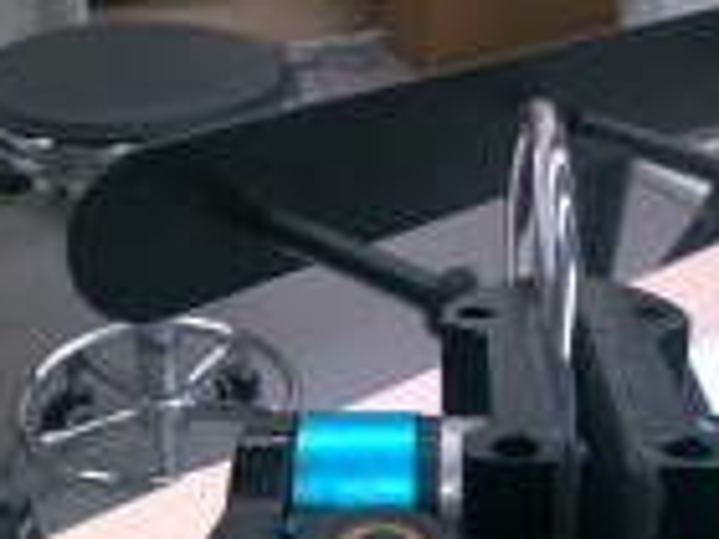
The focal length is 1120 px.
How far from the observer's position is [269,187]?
0.158 m

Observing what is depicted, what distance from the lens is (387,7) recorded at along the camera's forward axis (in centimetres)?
274.8

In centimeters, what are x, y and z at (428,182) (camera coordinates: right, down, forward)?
(1.1, -1.3, 17.8)

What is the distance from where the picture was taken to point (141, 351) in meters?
1.266

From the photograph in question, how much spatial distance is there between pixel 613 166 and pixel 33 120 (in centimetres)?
84.2

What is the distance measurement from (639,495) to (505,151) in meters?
0.115

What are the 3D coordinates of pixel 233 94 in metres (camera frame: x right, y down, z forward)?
(-0.111, -0.157, 1.050)

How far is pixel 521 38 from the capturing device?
262.6 centimetres

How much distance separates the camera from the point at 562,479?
0.081 meters

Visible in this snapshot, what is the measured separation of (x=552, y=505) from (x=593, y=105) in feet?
0.429

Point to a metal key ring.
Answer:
(546, 197)

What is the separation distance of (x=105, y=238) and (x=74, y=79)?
0.970 meters

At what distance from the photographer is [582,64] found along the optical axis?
196 mm

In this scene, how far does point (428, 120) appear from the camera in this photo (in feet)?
0.574

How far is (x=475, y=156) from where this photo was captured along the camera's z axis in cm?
18.3
